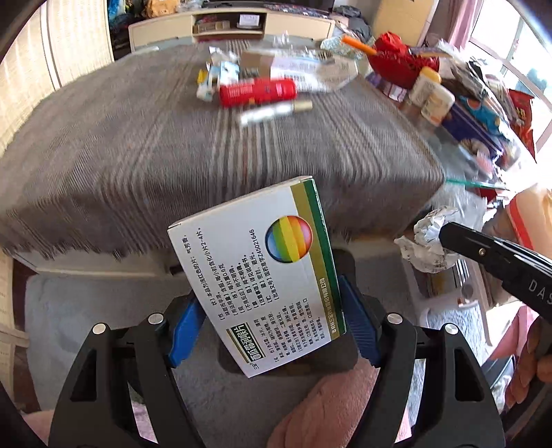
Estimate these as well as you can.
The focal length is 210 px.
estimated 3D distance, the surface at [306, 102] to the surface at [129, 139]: 8 inches
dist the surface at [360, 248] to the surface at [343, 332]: 19 inches
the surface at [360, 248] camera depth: 22 inches
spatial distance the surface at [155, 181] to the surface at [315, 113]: 8 inches
